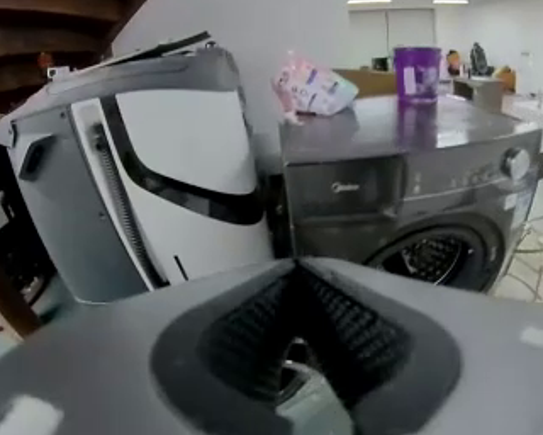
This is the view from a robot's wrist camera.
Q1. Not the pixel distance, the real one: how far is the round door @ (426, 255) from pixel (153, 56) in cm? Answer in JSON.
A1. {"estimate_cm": 104.9}

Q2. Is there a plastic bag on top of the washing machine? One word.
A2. Yes

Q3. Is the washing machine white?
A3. No, it's dark grey.

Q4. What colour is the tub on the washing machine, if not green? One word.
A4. Purple

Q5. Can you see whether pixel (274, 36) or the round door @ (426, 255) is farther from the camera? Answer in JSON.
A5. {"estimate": "pixel (274, 36)"}

